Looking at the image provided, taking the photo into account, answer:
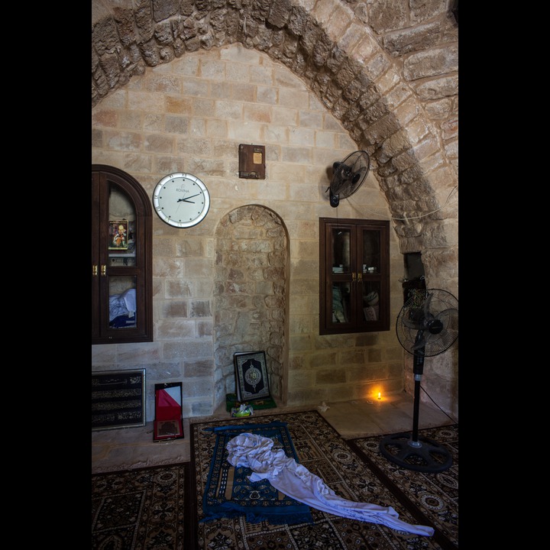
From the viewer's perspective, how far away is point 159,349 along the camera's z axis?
11.5ft

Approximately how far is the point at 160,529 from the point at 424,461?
214cm

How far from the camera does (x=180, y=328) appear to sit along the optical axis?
3559 millimetres

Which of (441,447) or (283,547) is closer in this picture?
(283,547)

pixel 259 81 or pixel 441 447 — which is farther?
pixel 259 81

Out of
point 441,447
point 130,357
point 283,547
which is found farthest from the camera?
point 130,357

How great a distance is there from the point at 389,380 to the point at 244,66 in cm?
429

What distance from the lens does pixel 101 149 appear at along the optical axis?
132 inches

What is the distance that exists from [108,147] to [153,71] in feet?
3.18

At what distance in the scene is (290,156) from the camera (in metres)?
3.86

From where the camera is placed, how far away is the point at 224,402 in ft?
13.4

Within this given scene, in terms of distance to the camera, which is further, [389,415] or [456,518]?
[389,415]

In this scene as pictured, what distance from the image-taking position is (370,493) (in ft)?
7.76

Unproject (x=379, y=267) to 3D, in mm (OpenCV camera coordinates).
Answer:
(1368, -95, 4234)

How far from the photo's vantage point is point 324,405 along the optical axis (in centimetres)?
391

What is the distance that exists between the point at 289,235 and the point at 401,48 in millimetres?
2184

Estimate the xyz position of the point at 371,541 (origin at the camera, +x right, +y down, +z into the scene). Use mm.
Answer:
(583, 1605, 1945)

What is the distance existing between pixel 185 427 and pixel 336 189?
3127 mm

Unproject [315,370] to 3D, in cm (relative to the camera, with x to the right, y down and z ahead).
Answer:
(50, 119, 399)

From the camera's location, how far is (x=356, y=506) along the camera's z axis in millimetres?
2178

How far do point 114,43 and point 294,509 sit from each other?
410 cm

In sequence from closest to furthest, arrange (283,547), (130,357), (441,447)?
(283,547), (441,447), (130,357)

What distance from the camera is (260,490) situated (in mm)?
2400
